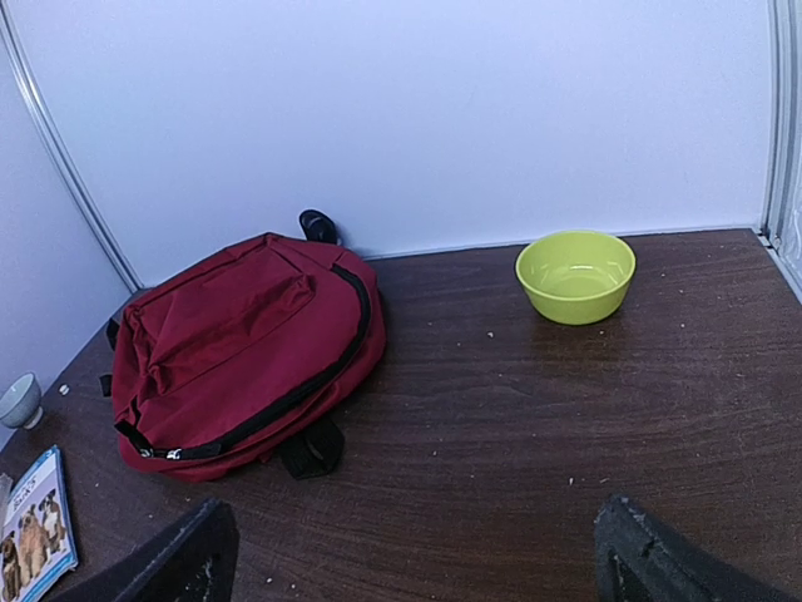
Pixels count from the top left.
1. Which one's nearer to the gripper jaws — the black strap @ (310, 454) or the yellow-green round bowl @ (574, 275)?
black strap
